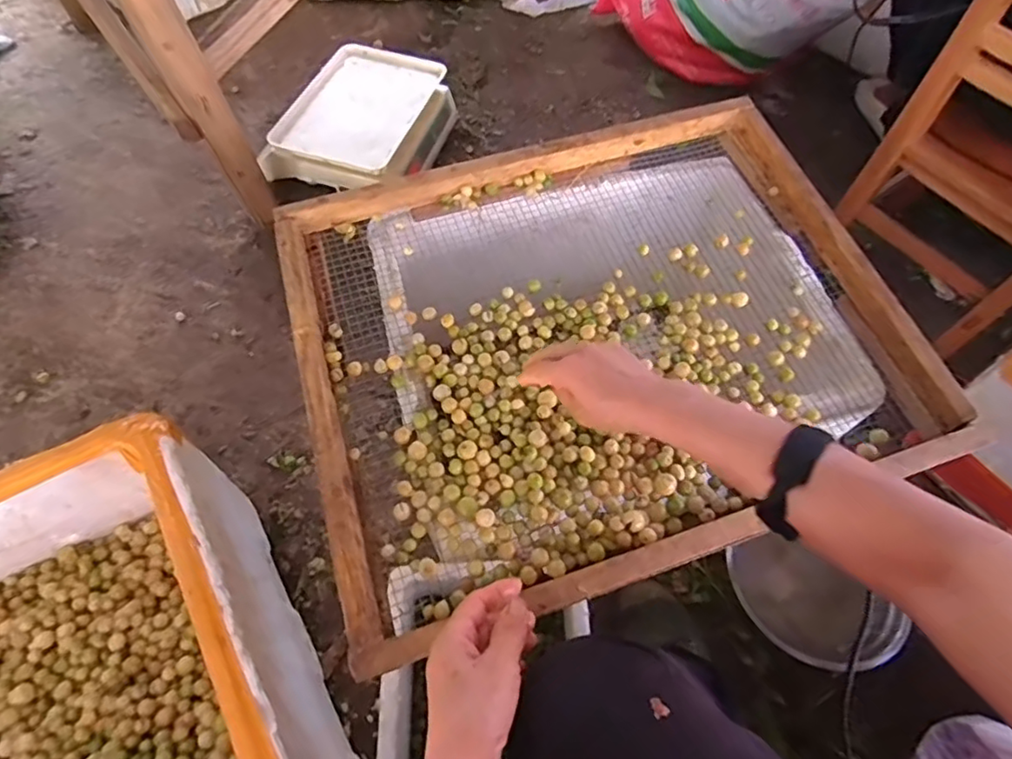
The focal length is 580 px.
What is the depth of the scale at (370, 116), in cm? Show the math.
Endpoints: (278, 120), (458, 118)
True span ≈ 34.2 cm
Span in pixels = √((458 − 278)² + (120 − 118)²) = 180 px
Distance = focal length × true span / span in pixels = 580 × 34.2 / 180 = 110.2 cm
